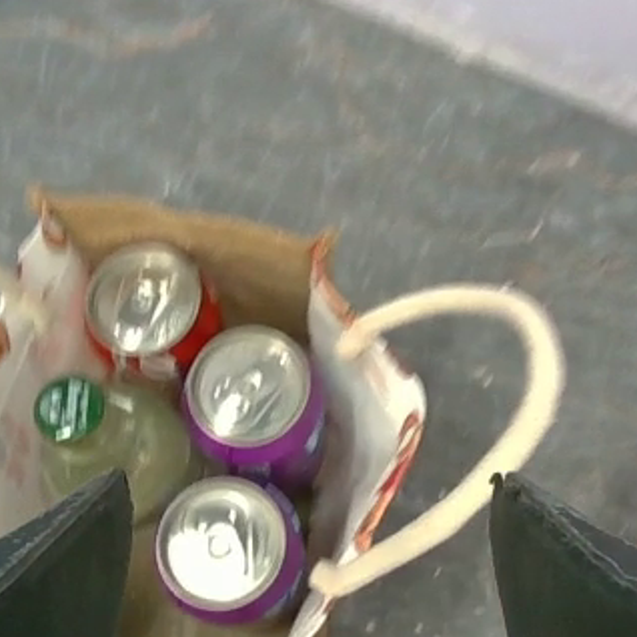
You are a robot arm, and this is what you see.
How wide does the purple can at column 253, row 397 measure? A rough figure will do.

6 cm

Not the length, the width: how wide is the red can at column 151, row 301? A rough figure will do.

6 cm

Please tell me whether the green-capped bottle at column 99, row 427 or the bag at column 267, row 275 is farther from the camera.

The bag

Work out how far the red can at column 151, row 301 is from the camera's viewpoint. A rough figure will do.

36 cm

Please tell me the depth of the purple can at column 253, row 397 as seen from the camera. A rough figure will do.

34 cm

